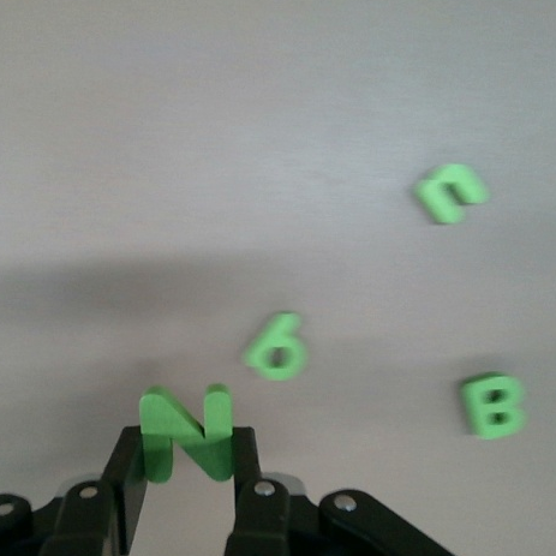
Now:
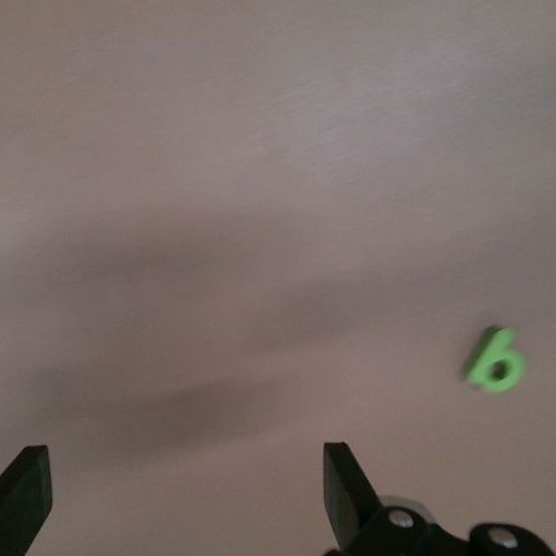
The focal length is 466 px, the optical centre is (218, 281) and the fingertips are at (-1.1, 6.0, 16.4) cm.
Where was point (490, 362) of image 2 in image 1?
[268, 346]
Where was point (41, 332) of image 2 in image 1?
out of view
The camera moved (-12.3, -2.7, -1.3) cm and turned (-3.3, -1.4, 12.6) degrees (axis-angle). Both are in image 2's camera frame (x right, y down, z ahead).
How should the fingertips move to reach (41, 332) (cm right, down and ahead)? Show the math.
In image 1: out of view, so can't triangulate
Depth ≈ 25.4 cm
Right of the camera = (x - centre x) × depth / focal length = (41 - 218) × 25.4 / 466 = -9.6 cm
Down from the camera = (y - centre y) × depth / focal length = (332 - 281) × 25.4 / 466 = 2.8 cm
Offset = (right, down, depth) - fingertips = (-9.6, 2.8, 25.4) - (-1.1, 6.0, 16.4) = (-8.5, -3.2, 9.0) cm
If I closed now, would that point be between the fingertips? no
